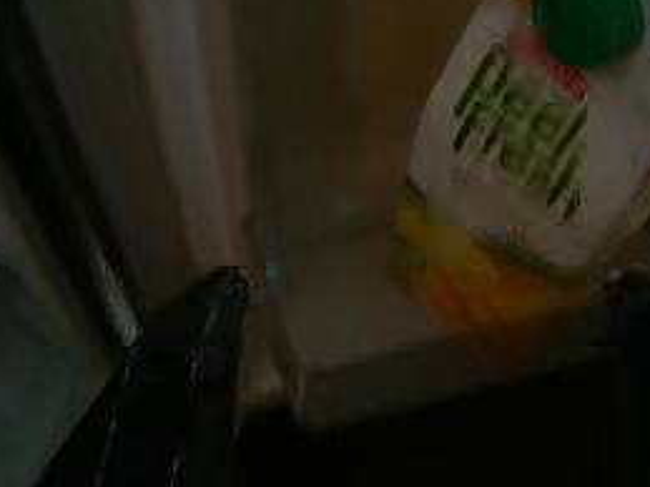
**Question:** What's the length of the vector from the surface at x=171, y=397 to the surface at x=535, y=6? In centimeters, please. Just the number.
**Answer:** 15.4

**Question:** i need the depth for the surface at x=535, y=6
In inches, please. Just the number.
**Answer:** 8.5

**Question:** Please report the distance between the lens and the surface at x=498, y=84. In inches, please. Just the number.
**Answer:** 9.2

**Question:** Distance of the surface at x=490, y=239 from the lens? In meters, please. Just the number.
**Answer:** 0.275

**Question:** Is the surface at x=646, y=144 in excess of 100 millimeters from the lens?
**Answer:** Yes

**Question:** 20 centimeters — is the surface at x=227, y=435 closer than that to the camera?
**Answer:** Yes

